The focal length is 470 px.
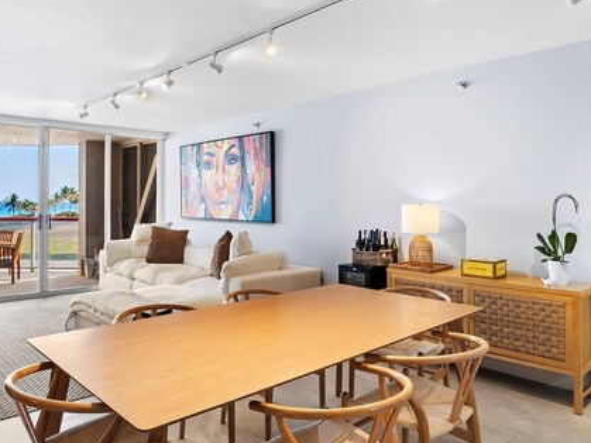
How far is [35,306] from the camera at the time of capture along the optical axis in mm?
5727

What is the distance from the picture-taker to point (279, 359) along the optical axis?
1671 millimetres

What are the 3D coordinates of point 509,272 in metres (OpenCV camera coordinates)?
(1.63, 0.39, 3.68)

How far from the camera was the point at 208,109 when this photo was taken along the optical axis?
18.4 feet

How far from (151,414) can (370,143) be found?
377 cm

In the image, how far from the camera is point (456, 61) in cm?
373

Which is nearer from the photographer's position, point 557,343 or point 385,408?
point 385,408

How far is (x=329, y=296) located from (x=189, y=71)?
7.89ft

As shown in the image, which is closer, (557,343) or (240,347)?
(240,347)

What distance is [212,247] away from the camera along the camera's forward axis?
5.97 meters

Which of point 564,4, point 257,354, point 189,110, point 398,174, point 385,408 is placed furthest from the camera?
point 189,110

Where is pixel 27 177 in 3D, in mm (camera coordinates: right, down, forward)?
(-3719, -616, 6273)

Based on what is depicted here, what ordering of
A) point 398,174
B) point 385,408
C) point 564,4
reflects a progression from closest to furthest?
point 385,408, point 564,4, point 398,174

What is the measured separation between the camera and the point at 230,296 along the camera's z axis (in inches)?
119

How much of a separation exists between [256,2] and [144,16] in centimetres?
72

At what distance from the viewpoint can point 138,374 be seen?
151cm

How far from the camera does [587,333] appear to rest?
326 centimetres

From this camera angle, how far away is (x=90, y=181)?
22.5ft

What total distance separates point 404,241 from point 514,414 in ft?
5.55

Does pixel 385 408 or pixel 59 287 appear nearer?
pixel 385 408

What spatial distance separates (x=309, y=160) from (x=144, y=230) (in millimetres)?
2731

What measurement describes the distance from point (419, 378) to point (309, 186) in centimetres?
313

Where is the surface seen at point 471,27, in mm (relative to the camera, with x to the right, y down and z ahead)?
(1127, -1247, 3019)
